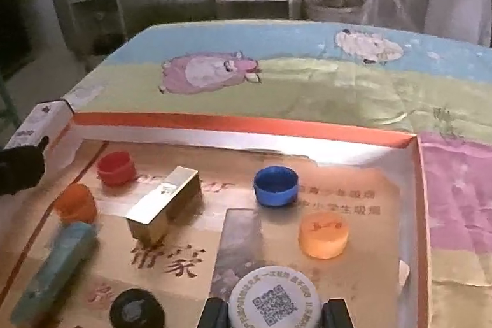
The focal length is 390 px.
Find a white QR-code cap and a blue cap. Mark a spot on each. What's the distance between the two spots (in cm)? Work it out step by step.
White QR-code cap: pixel (273, 305), depth ≈ 11.8 cm
Blue cap: pixel (277, 184), depth ≈ 26.2 cm
Difference in the image plane ≈ 4.6 cm
Depth difference = 26.2 − 11.8 = 14.4 cm
Straight-line distance = √(difference in the image plane² + depth difference²) = √(4.6² + 14.4²) = 15.1 cm
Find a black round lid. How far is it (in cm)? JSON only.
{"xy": [135, 313], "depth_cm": 19.6}
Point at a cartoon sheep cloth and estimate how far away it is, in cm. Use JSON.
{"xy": [195, 72], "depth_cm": 41.9}
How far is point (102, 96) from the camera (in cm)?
39.8
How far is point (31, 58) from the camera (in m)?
2.257
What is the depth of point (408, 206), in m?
0.243
